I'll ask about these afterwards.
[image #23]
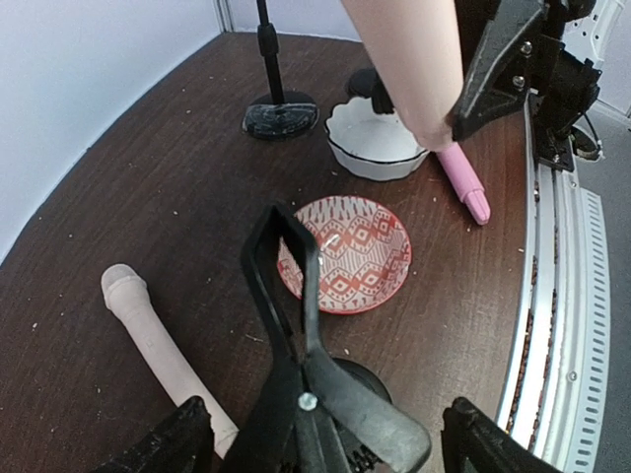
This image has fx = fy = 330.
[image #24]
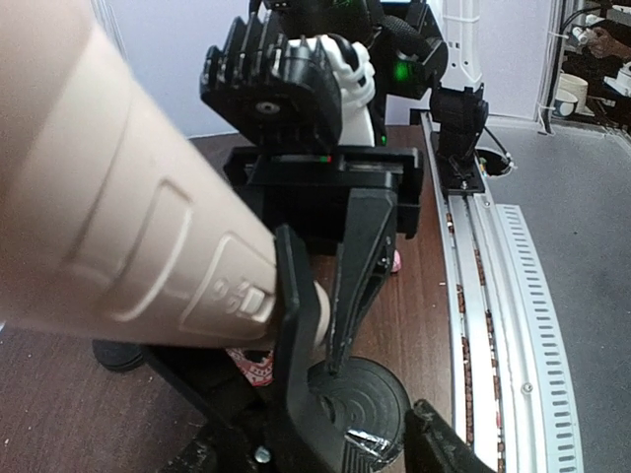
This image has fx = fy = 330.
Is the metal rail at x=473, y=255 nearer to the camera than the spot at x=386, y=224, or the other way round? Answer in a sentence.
Of the spot at x=386, y=224 and the metal rail at x=473, y=255, nearest the camera position is the spot at x=386, y=224.
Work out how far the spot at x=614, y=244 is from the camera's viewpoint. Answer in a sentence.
The distance between the lens and the spot at x=614, y=244 is 355 millimeters.
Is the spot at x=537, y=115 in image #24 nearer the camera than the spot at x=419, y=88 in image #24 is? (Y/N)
N
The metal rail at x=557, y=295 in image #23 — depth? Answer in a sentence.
The distance from the camera to the metal rail at x=557, y=295 in image #23 comes out to 304 millimeters.
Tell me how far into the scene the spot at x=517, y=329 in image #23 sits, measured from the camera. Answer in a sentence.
The camera is separated from the spot at x=517, y=329 in image #23 by 290 millimeters.
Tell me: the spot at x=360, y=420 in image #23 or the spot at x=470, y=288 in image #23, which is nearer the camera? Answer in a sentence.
Of the spot at x=360, y=420 in image #23 and the spot at x=470, y=288 in image #23, the camera is closer to the spot at x=360, y=420 in image #23.
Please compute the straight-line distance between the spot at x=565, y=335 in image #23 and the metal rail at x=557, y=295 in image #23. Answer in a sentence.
distance from the spot at x=565, y=335 in image #23 to the metal rail at x=557, y=295 in image #23 is roughly 47 millimeters
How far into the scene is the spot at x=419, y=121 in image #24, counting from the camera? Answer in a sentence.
Looking through the camera, the spot at x=419, y=121 in image #24 is about 697 millimeters away.
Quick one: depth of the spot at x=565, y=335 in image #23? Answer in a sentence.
The z-distance from the camera to the spot at x=565, y=335 in image #23 is 279 millimeters.
